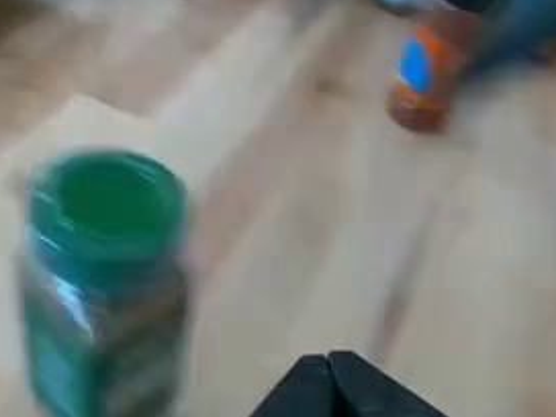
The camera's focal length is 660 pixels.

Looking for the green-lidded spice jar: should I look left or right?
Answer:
left
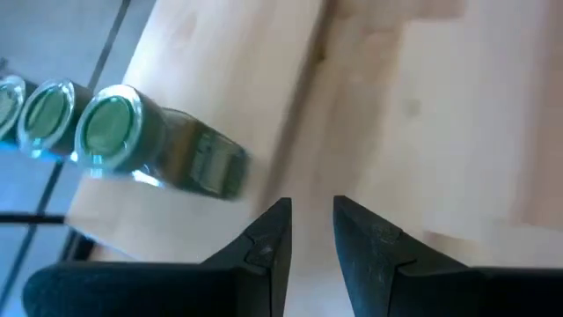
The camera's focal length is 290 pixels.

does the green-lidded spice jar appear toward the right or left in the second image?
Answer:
left
